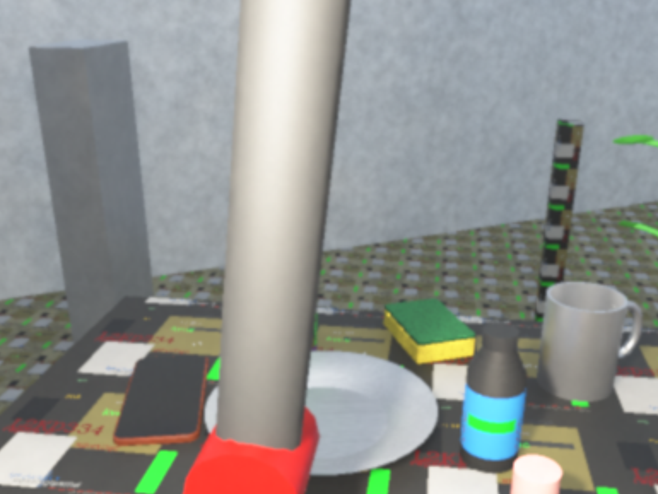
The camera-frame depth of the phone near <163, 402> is 71.6 centimetres.
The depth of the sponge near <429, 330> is 82.1 centimetres.
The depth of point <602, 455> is 64.0 centimetres.
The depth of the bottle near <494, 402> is 59.4 centimetres.
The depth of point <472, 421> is 61.1 centimetres.
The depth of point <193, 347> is 84.5 centimetres.
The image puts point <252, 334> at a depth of 36.0 centimetres.
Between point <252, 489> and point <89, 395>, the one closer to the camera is point <252, 489>.
